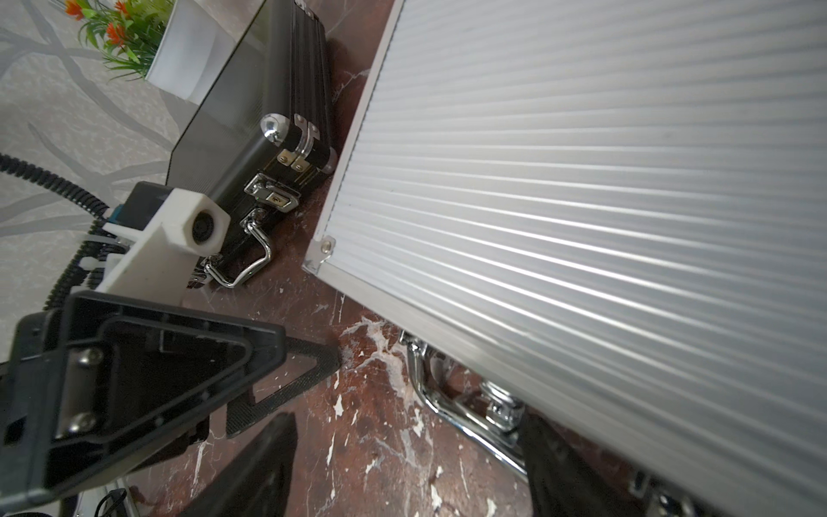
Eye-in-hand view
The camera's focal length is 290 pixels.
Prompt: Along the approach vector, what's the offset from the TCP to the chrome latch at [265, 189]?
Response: 183 millimeters.

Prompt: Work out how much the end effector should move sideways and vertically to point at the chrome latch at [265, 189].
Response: 120 millimeters left, 28 millimeters up.

